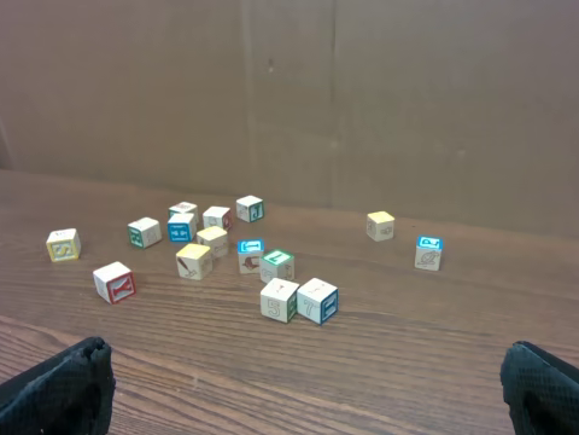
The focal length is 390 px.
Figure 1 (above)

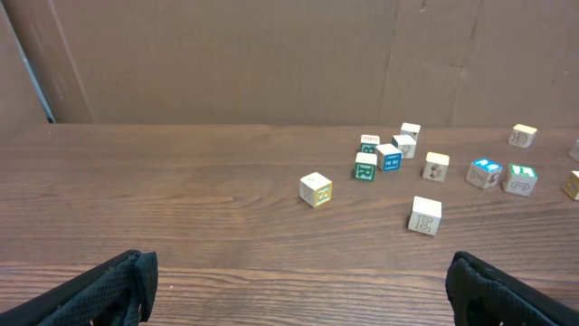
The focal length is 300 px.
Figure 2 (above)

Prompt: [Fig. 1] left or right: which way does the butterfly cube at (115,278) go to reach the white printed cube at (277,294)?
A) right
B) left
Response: A

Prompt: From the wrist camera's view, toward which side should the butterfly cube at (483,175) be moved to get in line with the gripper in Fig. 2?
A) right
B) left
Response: B

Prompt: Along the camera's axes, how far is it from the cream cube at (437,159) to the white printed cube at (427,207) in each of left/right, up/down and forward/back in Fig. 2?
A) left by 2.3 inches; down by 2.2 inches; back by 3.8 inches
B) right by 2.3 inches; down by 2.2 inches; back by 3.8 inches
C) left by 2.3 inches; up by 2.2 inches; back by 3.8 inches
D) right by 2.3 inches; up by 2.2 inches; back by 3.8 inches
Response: A

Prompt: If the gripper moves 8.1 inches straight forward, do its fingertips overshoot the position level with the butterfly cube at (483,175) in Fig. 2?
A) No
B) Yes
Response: A

